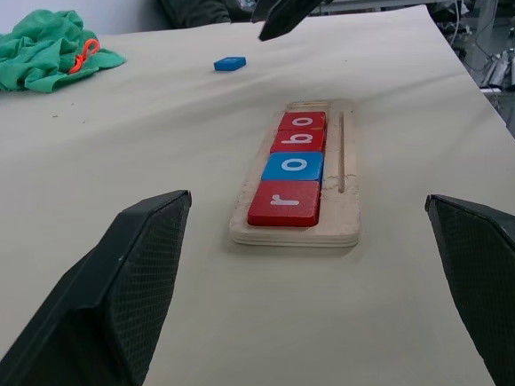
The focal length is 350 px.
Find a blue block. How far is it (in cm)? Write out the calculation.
Location: (285, 167)
Edges: (265, 166), (322, 166)
Size in the image = 322 - 265 = 57 px
Physical size: about 3.3 cm
Distance from the camera = focal length * physical size / size in the image = 350 * 3.3 / 57 = 20.3 cm
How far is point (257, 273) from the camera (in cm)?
15.3
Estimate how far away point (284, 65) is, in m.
0.416
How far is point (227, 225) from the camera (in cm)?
18.1
